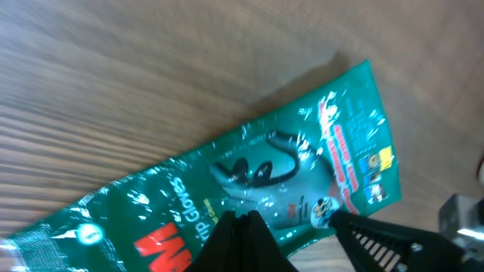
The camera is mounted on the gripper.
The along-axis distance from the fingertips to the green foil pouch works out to 10.3 centimeters.
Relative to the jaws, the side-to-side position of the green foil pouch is 5.2 centimeters to the right.
